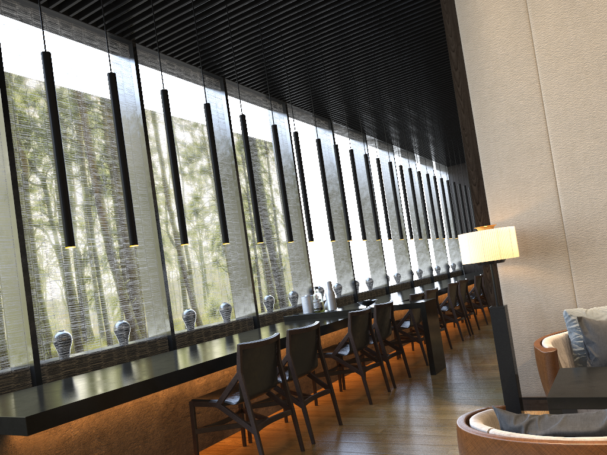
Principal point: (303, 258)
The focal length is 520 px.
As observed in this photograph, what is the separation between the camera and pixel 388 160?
12.1 meters

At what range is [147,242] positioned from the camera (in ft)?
18.4

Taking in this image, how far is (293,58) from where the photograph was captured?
667 centimetres

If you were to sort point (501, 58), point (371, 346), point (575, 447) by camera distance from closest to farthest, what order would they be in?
point (575, 447), point (501, 58), point (371, 346)

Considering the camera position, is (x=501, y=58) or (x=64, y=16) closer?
(x=501, y=58)

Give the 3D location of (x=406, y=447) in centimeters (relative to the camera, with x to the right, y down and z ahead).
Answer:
(66, 122, 338)

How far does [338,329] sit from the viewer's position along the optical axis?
536cm

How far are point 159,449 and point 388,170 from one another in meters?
9.56

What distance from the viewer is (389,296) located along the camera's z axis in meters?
8.51

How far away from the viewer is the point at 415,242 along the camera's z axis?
1263cm

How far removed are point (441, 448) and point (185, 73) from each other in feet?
16.9

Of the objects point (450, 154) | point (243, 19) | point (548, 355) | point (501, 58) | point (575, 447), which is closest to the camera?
point (575, 447)

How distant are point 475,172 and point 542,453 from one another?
275 centimetres

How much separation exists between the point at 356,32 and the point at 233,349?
4.06 meters

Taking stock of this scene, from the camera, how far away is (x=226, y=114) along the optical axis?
22.5ft

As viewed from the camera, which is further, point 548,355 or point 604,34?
point 604,34

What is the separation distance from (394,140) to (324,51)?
17.6ft

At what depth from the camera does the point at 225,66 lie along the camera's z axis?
6591mm

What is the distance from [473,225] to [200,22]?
11.9 m

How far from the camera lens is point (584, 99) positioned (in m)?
3.54

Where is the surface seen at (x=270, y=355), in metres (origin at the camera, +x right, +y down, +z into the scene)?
(-0.23, 0.66, 3.57)

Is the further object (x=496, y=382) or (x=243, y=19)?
(x=243, y=19)

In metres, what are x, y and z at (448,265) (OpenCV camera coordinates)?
(4.00, 0.20, 14.47)
